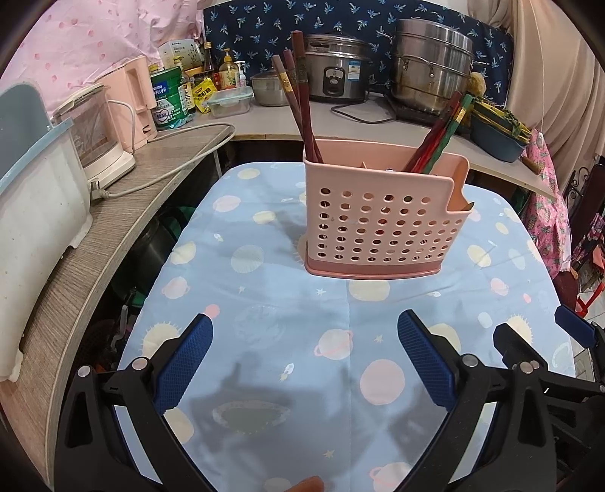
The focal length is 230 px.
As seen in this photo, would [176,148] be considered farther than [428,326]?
Yes

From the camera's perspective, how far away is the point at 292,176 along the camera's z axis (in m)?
0.43

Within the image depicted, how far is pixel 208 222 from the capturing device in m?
0.35

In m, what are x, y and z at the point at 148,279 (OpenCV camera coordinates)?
(-0.361, 0.079, 0.451)

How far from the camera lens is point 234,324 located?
23.9cm

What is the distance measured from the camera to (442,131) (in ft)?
0.61

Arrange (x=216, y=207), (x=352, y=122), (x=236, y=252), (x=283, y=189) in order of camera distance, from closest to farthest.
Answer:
(x=236, y=252) < (x=216, y=207) < (x=283, y=189) < (x=352, y=122)

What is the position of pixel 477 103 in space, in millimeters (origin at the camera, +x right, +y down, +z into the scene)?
(551, -450, 477)

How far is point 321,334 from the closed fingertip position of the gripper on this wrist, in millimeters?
118

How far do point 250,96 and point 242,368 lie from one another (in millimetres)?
699

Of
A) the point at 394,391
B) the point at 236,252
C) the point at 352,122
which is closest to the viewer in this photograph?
the point at 394,391

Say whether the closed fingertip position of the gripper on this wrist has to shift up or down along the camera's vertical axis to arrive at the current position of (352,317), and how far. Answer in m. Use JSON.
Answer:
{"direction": "down", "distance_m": 0.044}

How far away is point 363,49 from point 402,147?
2.227 ft

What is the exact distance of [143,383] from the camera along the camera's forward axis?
0.05m

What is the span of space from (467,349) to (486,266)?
0.15 m

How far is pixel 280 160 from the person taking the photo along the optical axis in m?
0.58

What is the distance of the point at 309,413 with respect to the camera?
0.17 metres

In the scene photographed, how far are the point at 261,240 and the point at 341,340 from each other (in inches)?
6.80

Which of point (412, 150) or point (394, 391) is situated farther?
point (412, 150)

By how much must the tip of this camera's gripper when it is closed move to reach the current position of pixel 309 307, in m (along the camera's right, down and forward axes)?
(0.007, 0.034, 0.122)

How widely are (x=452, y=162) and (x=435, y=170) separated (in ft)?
0.08

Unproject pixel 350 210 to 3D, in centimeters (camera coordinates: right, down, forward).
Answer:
(4.3, -3.1, 20.9)

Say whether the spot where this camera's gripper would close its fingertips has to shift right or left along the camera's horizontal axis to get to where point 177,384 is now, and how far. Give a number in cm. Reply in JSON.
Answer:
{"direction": "left", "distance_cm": 4.9}

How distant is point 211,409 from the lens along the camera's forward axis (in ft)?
0.57

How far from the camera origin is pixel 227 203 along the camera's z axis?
381 mm

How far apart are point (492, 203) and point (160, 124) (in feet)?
3.10

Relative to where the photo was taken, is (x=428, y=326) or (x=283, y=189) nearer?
(x=428, y=326)
